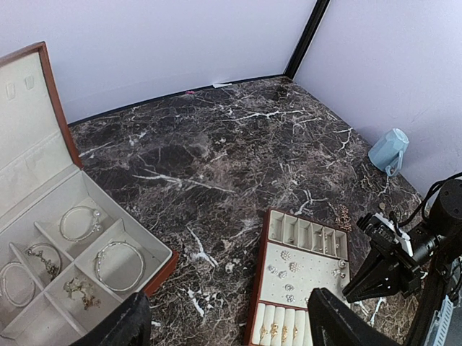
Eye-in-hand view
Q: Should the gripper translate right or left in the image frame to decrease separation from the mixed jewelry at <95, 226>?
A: left
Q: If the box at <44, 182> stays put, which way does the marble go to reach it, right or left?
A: left
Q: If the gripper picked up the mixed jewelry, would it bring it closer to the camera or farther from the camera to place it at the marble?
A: farther
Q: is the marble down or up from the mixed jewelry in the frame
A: up
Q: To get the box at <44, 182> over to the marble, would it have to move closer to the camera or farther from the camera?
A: farther
